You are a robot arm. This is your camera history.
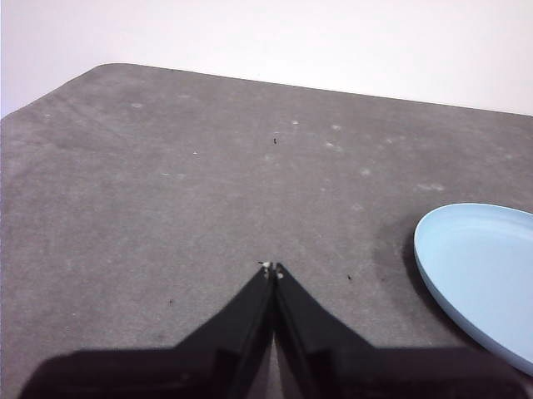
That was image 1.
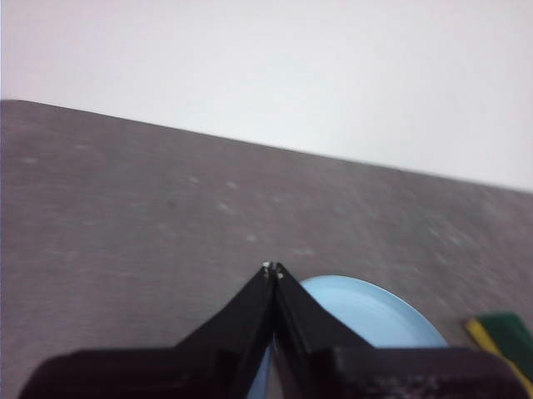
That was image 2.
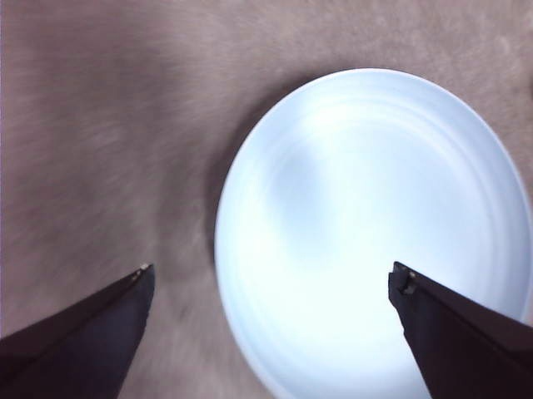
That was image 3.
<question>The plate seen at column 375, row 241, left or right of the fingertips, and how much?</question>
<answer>2.6 in right</answer>
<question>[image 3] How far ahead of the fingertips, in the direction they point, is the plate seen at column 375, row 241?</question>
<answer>4.0 in</answer>
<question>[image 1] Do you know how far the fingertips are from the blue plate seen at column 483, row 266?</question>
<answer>10.9 in</answer>
